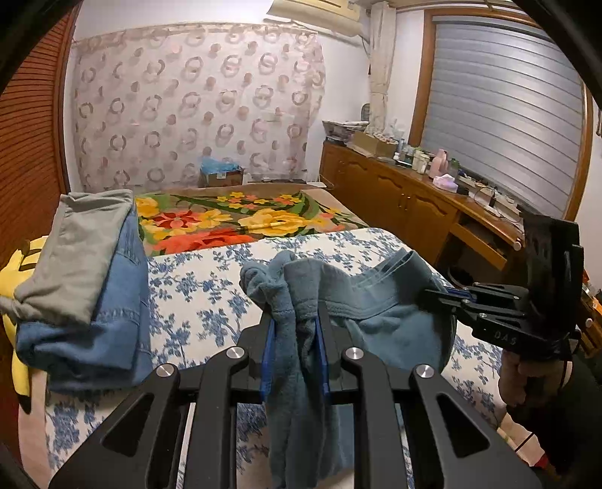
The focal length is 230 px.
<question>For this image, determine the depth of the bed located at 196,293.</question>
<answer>284 mm</answer>
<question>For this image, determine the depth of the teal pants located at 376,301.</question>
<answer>175 mm</answer>
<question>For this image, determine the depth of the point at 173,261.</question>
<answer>327 mm</answer>
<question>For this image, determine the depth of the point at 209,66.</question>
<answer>1255 mm</answer>
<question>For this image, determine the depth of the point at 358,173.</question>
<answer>1702 mm</answer>
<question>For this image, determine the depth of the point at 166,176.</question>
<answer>1602 mm</answer>
